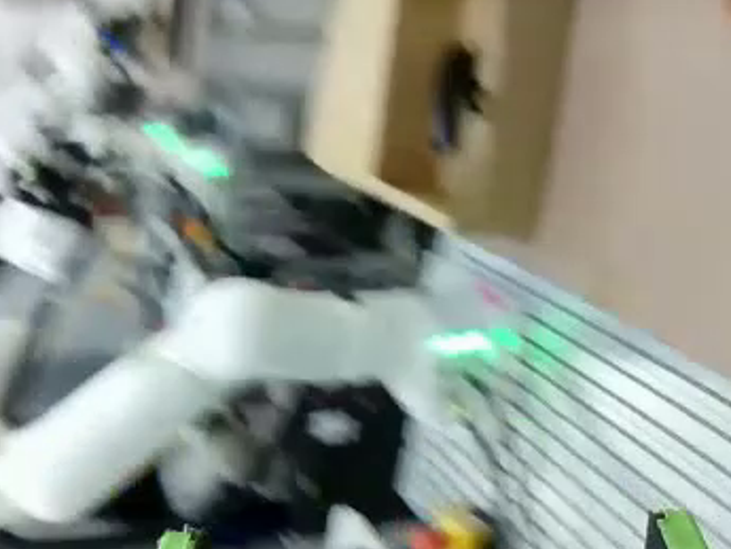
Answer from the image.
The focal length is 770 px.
[INFO] point 725,299 camera distance: 49 cm
[INFO] distance camera to point 539,350: 91 cm
[INFO] greater camera distance (point 723,266, point 638,335): point 638,335
[INFO] point 140,435 distance from viewpoint: 83 cm
[INFO] camera depth of point 337,202: 280 cm
[INFO] point 507,312 z-depth: 97 cm
